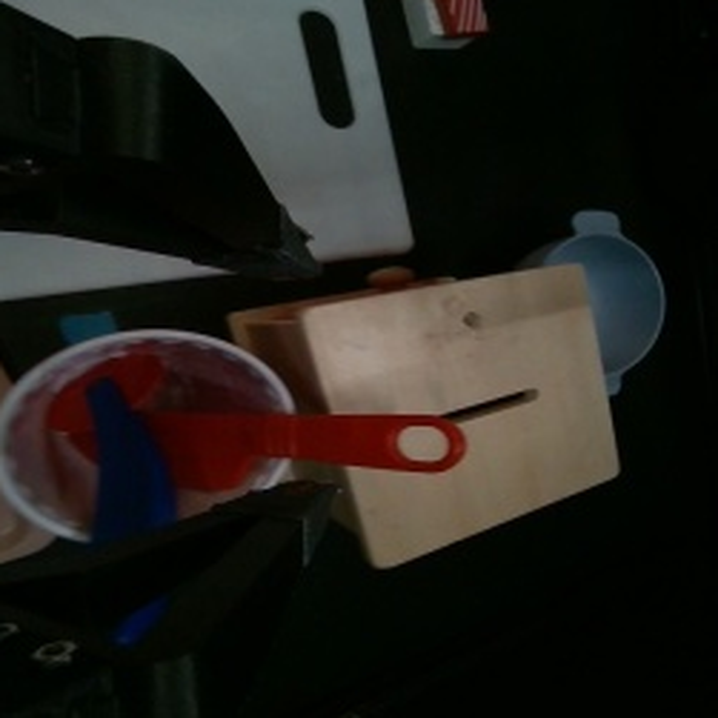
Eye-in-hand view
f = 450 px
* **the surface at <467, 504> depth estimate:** 271 millimetres.
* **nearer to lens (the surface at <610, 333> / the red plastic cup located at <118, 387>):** The red plastic cup located at <118, 387>.
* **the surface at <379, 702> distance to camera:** 379 millimetres.
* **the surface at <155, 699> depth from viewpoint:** 72 millimetres.
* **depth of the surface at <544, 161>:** 420 millimetres.
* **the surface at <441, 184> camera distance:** 380 millimetres.
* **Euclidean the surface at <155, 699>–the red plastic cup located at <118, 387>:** 203 millimetres.
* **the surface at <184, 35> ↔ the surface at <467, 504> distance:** 334 millimetres.
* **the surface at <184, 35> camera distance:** 297 millimetres.
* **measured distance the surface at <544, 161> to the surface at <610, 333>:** 168 millimetres.
